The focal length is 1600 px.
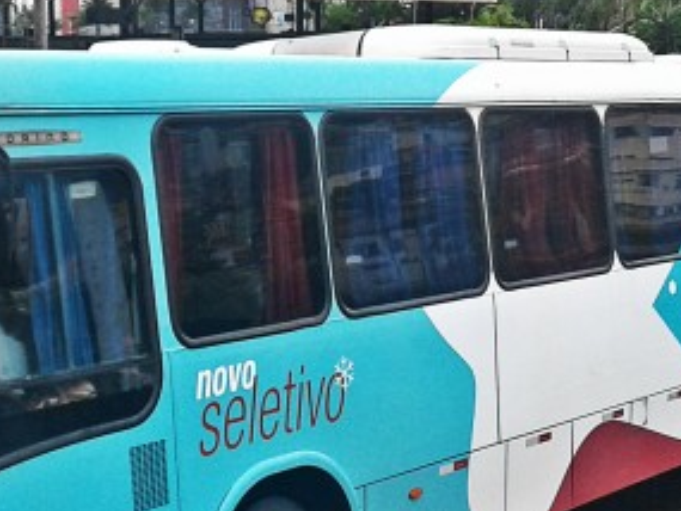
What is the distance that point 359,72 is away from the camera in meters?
7.63

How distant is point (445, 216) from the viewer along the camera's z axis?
807 centimetres

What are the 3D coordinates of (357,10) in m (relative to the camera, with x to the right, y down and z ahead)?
(0.54, -8.40, 55.89)

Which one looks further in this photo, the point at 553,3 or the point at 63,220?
the point at 553,3

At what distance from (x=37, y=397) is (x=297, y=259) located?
1.74 metres

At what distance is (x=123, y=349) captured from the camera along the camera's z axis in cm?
613

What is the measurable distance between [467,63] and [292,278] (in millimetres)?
1965

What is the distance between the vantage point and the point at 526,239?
8641 mm

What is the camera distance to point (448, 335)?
7.99 m

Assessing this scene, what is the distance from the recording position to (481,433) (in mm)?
8230

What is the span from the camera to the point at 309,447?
279 inches

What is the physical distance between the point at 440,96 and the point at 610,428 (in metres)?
2.48

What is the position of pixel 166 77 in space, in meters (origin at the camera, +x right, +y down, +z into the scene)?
(-0.71, -0.72, 6.54)

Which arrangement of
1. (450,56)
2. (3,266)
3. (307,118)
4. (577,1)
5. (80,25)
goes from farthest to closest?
1. (80,25)
2. (577,1)
3. (450,56)
4. (307,118)
5. (3,266)

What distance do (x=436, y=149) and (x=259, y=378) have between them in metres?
1.84

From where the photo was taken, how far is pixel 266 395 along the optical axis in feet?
22.4

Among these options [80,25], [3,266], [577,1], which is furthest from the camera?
[80,25]

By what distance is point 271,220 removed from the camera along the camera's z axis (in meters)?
6.97

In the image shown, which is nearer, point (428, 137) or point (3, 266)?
point (3, 266)

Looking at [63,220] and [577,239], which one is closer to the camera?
[63,220]

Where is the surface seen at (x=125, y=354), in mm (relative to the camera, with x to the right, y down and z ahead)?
(-829, 382, 6139)

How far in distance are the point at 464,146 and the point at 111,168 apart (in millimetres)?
2583

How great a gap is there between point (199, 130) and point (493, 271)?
2279 mm
